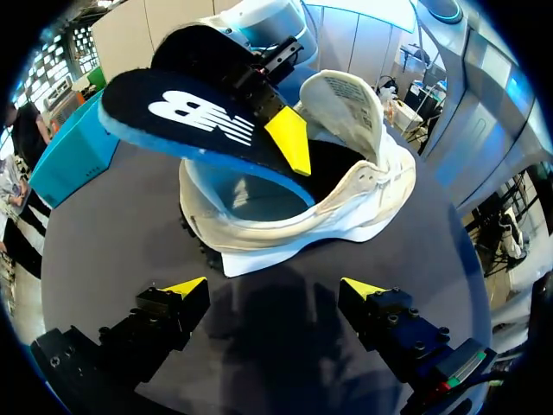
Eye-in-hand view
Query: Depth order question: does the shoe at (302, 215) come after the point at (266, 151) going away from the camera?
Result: Yes
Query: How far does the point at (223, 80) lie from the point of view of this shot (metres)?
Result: Around 0.117 metres
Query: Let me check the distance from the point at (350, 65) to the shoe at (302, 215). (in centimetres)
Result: Around 260.8 centimetres
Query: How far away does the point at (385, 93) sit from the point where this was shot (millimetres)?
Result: Around 1612 millimetres
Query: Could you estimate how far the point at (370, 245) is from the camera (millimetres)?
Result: Around 195 millimetres
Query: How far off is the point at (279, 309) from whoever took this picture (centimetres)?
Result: Around 16.3 centimetres
